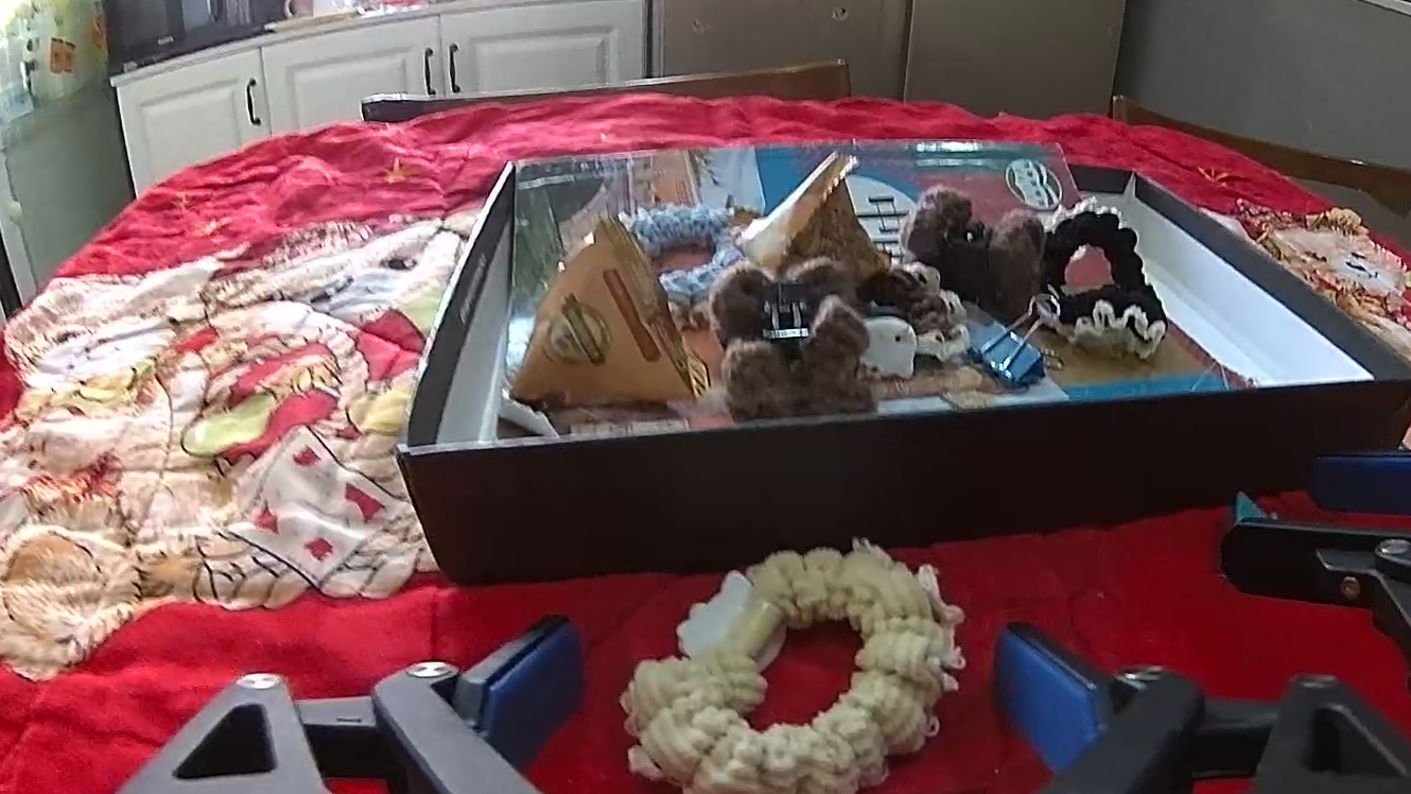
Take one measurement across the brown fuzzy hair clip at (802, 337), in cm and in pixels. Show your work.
Physical size ≈ 3.9 cm
Edges: (722, 345), (867, 331)
Size in the image = √((867 − 722)² + (345 − 331)²) = 146 px
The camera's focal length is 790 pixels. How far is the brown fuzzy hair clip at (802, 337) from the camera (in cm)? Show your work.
Distance = focal length × physical size ÷ size in the image = 790 × 3.9 ÷ 146 = 21.1 cm
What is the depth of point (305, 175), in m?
0.41
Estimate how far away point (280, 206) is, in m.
0.37
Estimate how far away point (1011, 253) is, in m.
0.26
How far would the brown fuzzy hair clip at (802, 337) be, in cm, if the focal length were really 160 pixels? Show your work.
Distance = focal length × physical size ÷ size in the image = 160 × 3.9 ÷ 146 = 4.3 cm
